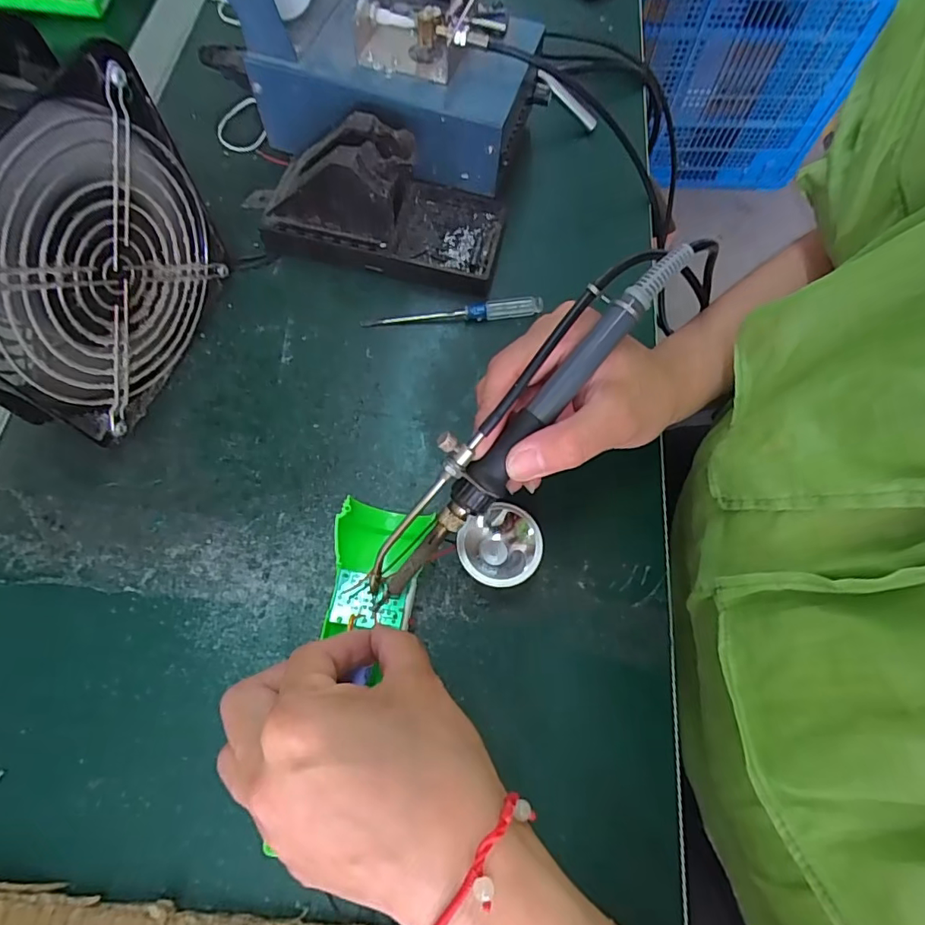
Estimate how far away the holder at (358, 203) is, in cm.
35.9
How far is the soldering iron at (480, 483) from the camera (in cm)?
23.6
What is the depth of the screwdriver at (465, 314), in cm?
35.9
